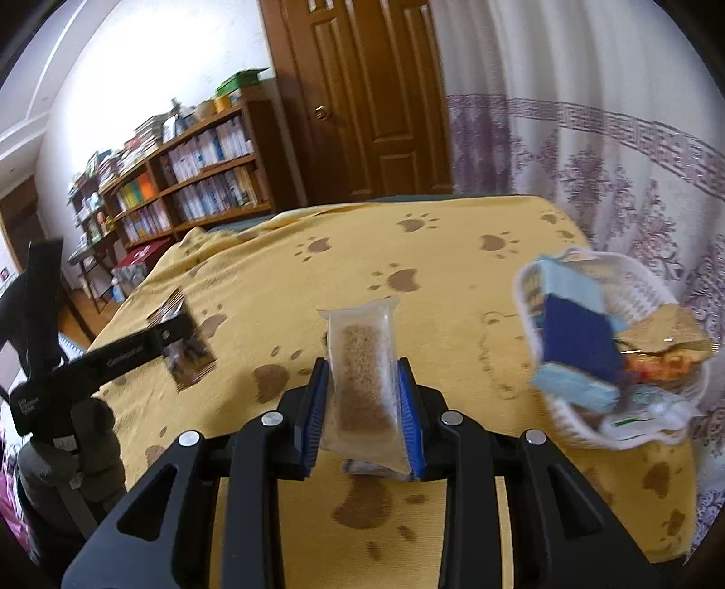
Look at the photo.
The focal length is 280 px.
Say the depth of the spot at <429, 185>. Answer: 127.9 centimetres
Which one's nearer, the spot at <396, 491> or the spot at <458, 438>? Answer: the spot at <458, 438>
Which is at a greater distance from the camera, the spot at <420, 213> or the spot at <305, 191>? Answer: the spot at <305, 191>
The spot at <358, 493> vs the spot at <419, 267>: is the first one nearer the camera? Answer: yes
